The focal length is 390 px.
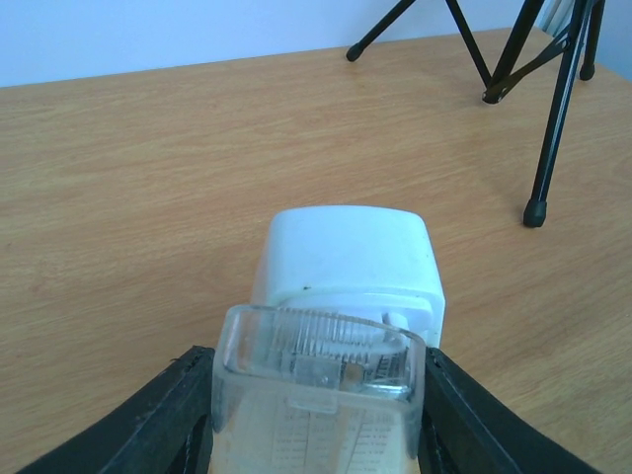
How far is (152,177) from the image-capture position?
382 millimetres

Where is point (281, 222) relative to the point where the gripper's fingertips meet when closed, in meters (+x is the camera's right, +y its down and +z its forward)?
(-0.008, -0.037, 0.001)

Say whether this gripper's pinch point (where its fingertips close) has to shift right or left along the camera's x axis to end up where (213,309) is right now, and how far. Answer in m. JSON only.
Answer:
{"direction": "left", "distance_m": 0.076}

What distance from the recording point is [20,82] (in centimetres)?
47.3

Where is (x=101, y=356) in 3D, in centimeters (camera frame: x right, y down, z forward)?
(-14.6, 8.5, 26.4)

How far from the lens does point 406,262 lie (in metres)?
0.09

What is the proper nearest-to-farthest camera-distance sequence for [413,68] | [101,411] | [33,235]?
[101,411] → [33,235] → [413,68]

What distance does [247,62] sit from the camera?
543 mm

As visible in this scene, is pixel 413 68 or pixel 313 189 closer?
pixel 313 189

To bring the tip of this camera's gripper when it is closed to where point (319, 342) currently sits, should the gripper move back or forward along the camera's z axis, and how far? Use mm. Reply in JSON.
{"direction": "back", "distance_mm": 17}

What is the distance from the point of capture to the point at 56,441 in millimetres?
229

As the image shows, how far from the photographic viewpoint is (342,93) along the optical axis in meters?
0.50

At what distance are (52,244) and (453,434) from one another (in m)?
0.35

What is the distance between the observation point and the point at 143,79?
0.50 m

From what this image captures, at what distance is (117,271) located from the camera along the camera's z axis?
1.015 feet

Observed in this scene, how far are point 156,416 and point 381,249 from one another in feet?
0.18

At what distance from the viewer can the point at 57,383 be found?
0.25 meters

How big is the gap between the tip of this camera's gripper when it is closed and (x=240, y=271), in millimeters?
229

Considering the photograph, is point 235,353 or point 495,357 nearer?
point 235,353

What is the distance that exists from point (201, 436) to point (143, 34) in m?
0.54

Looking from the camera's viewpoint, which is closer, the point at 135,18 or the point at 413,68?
the point at 135,18

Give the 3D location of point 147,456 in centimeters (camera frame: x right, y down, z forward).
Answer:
(-2.4, 3.3, 5.6)

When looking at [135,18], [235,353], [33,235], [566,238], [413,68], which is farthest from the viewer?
[413,68]

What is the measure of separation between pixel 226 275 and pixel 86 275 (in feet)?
0.36

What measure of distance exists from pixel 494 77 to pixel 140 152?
0.42m

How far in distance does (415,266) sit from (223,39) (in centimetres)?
53.4

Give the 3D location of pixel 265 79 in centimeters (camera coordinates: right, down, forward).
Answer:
(-6.4, -20.7, 51.6)
